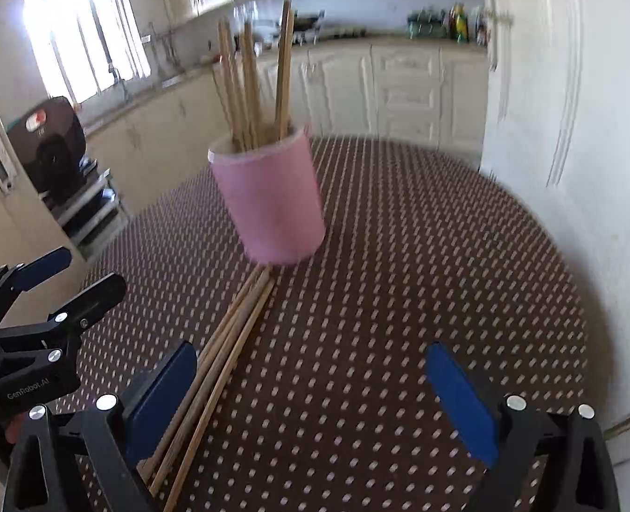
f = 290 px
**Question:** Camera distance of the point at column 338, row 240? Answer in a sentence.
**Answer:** Looking through the camera, the point at column 338, row 240 is about 0.267 m away.

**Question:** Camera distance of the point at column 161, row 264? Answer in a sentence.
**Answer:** Looking through the camera, the point at column 161, row 264 is about 0.288 m away.

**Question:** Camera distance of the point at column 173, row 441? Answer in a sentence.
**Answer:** Looking through the camera, the point at column 173, row 441 is about 0.152 m away.

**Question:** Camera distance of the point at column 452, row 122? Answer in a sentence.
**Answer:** Looking through the camera, the point at column 452, row 122 is about 1.470 m away.

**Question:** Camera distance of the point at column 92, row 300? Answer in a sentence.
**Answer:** Looking through the camera, the point at column 92, row 300 is about 0.118 m away.

